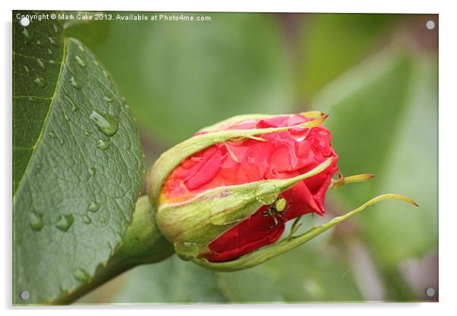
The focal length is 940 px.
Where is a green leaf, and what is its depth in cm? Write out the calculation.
Pixel: (65, 164)
Edges: (61, 25), (70, 292)
Span in pixels = √((70 - 61)² + (292 - 25)²) = 267 px
True span ≈ 4.4 cm
Distance from the camera = focal length × true span / span in pixels = 940 × 4.4 / 267 = 15.5 cm
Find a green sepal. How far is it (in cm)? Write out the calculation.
Pixel: (288, 241)
Edges: (200, 265), (410, 198)
Span in pixels = √((410 - 200)² + (265 - 198)²) = 220 px
True span ≈ 3.6 cm
Distance from the camera = focal length × true span / span in pixels = 940 × 3.6 / 220 = 15.4 cm
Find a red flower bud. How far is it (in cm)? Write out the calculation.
Pixel: (255, 169)
Edges: (159, 225), (329, 141)
Span in pixels = √((329 - 159)² + (225 - 141)²) = 190 px
True span ≈ 3.0 cm
Distance from the camera = focal length × true span / span in pixels = 940 × 3.0 / 190 = 14.8 cm
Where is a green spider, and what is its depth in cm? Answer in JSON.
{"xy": [277, 210], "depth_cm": 14.8}
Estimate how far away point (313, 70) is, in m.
0.210
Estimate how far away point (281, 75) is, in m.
0.211
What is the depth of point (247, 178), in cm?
14.8
